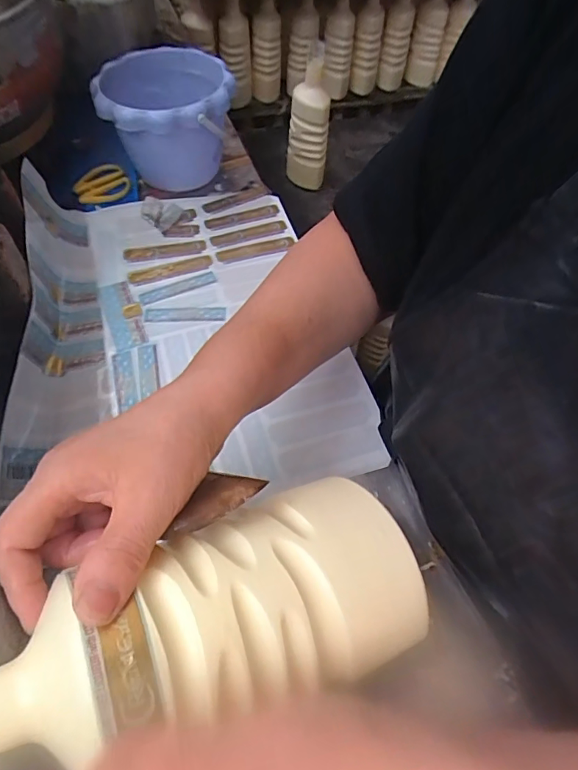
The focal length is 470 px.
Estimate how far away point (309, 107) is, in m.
0.93
